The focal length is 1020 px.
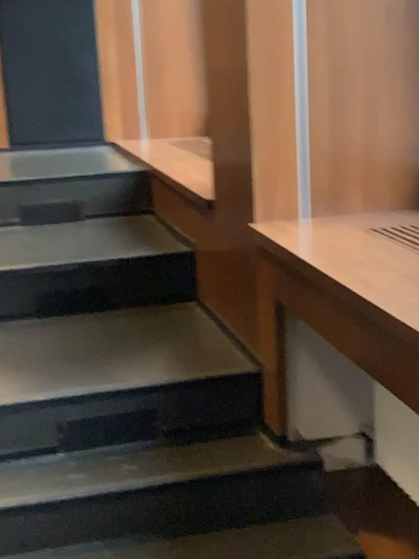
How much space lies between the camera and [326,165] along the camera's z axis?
10.3ft

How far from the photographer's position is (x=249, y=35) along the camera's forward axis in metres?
3.11

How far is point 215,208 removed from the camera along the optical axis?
13.0 ft

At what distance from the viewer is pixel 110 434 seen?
316cm

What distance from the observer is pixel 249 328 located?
11.3 feet

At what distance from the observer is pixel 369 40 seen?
3.06 meters

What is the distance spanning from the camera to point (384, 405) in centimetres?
326

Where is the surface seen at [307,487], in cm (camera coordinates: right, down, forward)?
(29, 61, 302)

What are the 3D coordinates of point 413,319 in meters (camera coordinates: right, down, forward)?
(0.41, 0.08, 2.06)

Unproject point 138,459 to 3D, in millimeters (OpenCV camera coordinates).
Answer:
(-210, 536, 3082)

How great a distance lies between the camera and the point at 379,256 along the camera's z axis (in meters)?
2.59

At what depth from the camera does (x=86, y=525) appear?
9.41ft
